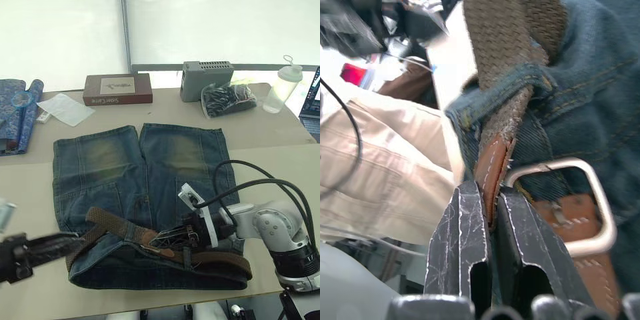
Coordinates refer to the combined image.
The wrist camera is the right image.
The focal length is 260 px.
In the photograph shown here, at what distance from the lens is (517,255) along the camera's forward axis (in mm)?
62

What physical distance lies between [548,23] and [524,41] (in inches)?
1.59

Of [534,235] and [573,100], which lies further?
[573,100]

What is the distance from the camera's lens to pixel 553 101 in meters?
0.133

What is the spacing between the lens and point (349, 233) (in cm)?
54.4

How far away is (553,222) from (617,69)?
93 millimetres

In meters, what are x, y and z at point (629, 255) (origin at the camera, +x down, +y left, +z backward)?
(0.041, -0.064, -0.114)

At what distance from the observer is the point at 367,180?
542mm

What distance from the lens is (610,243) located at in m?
0.103

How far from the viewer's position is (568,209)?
114 mm

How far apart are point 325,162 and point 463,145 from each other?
0.478 meters

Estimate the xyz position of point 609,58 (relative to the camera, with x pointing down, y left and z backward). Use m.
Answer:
(-0.058, -0.073, -0.150)

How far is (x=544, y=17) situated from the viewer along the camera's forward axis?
0.502 feet

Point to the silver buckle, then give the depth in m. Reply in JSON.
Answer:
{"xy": [552, 165], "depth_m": 0.127}

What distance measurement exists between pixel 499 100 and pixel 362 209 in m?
0.529

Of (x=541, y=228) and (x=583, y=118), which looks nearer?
(x=541, y=228)

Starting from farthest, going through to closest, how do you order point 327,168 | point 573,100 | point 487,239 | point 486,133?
point 327,168, point 573,100, point 486,133, point 487,239

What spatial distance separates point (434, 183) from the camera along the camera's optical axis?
628 mm
